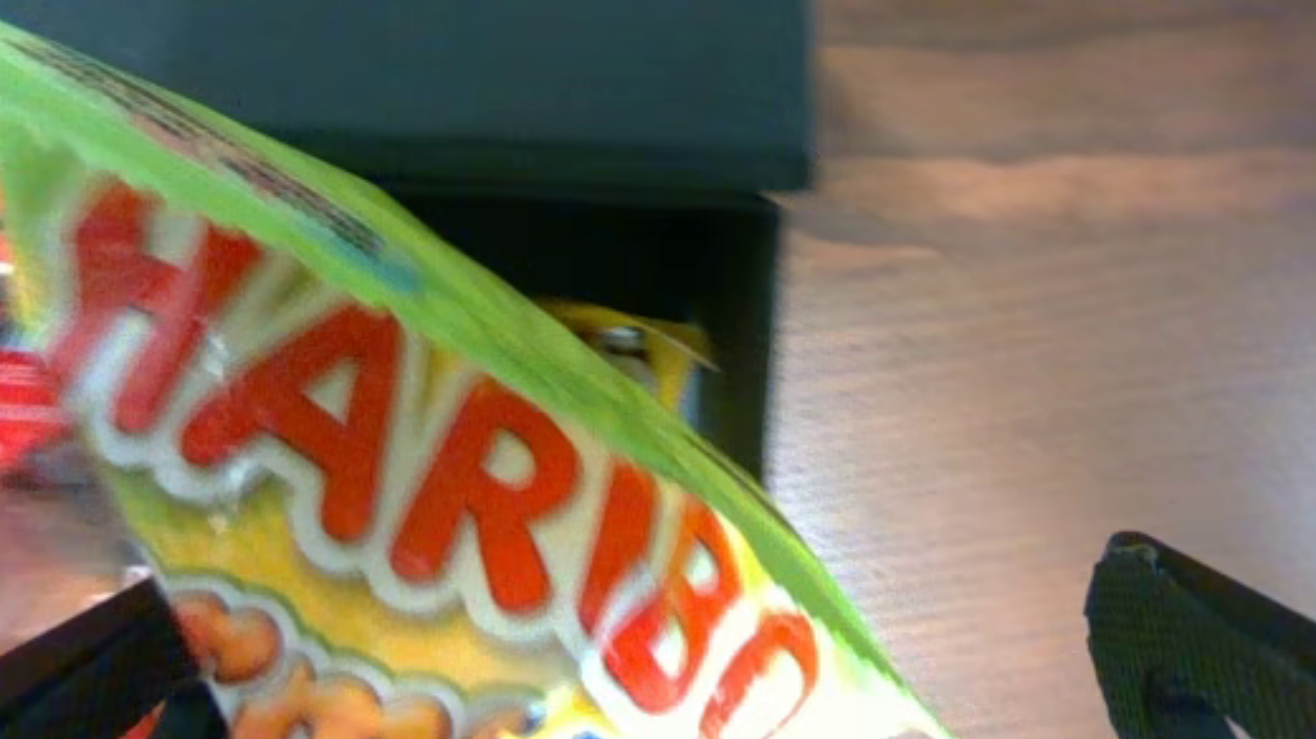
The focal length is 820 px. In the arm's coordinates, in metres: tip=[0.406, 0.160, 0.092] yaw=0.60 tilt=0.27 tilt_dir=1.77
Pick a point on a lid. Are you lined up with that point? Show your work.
Lid: at (487, 11)
Going straight down, the gripper lands at: (642, 366)
Error right in the image ≈ -0.024 m
Error up in the image ≈ 0.068 m
Image right, in the arm's axes = (cos(yaw), sin(yaw)) = (cos(0.60), sin(0.60)) = (0.825, 0.565)
Image up, in the arm's axes = (-sin(yaw), cos(yaw)) = (-0.565, 0.825)
Move = error right × image right + error up × image up = -0.024 × (0.825, 0.565) + 0.068 × (-0.565, 0.825) = (-0.058, 0.043) m
Goal = tip + move = (0.406, 0.160) + (-0.058, 0.043) = (0.348, 0.203) m
Distance to move = √((-0.058)² + 0.043²) = 0.072 m
Lined up (within 0.02 m)? 0.072 ≥ 0.02, so no
